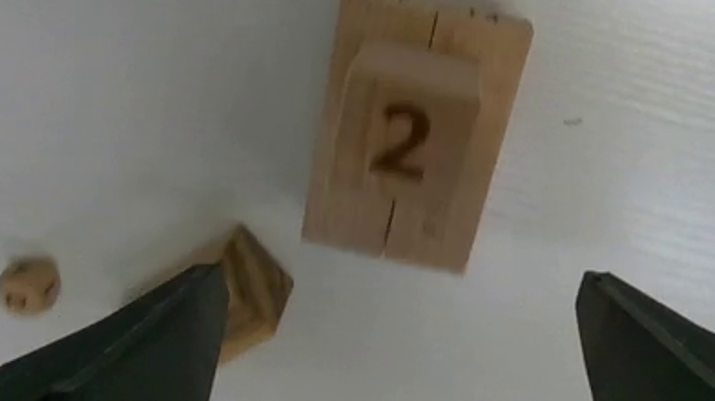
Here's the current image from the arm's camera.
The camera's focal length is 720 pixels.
If the tower at 404,139 is tapped gently on its right side as the camera sees it, so it shifts a bit, are the striped bar at 247,290 and the tower at 404,139 closer together or further apart afterwards?
Answer: closer together
If the tower at 404,139 were spun around to face directly away from the striped bar at 247,290, which side of the picture would it be facing, right or left?
Answer: right
